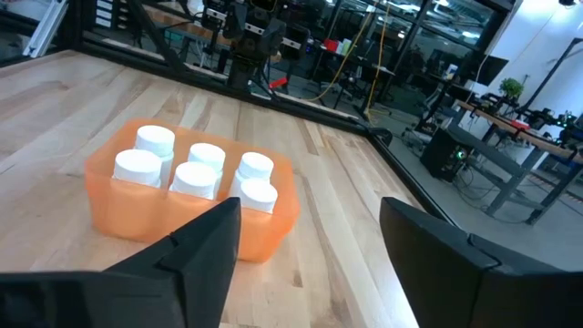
fingertips to the orange basket at column 138, row 212 (cm): 19.1
